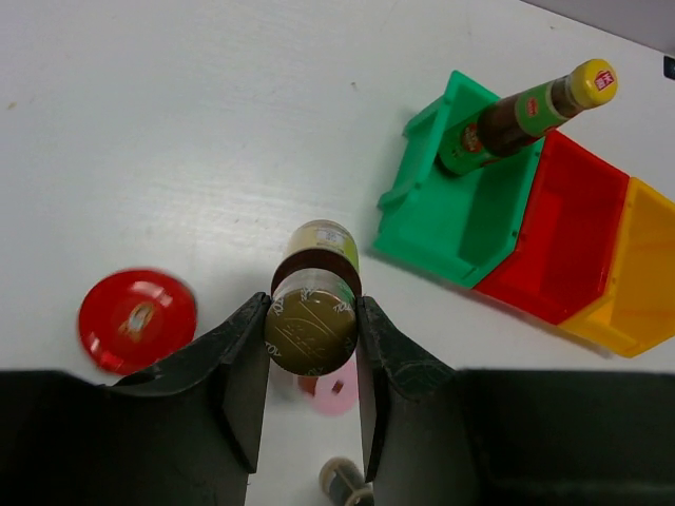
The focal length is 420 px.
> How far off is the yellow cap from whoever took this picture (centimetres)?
Estimated at 29.1cm.
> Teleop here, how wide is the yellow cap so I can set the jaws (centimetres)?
About 3.1cm, judging by the image.
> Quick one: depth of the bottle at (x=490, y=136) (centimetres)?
Its depth is about 37.7cm.
